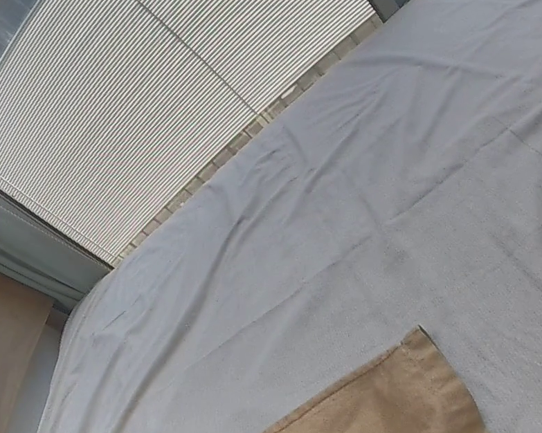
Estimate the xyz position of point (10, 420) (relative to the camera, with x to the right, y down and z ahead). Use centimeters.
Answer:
(-79.6, 60.8, 80.9)

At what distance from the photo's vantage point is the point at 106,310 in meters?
1.004

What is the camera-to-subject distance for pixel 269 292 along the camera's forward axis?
544mm

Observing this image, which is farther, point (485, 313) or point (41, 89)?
point (41, 89)

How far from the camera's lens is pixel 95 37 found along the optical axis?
981mm

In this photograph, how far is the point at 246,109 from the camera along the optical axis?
3.849ft

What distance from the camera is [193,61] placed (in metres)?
1.073

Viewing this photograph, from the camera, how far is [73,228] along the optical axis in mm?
1241

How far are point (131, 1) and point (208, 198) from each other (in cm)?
64.3

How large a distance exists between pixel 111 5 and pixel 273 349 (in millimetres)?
1063

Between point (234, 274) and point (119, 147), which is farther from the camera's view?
point (119, 147)

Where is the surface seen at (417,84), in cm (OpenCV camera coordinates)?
(27.1, -24.6, 64.2)

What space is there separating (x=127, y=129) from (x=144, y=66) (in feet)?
0.705

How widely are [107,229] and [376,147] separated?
1043mm

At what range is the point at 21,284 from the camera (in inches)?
46.37

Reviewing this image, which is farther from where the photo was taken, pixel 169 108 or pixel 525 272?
pixel 169 108

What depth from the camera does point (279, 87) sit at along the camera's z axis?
1.160 m

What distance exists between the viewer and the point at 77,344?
100.9cm

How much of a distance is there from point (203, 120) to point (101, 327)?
732mm

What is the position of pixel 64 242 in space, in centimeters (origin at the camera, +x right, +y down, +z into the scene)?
(-76.4, 7.9, 120.2)

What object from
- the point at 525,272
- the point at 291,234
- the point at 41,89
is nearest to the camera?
the point at 525,272

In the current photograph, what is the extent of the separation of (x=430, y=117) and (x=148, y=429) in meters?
0.689

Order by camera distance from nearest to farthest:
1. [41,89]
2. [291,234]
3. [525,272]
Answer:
[525,272], [291,234], [41,89]
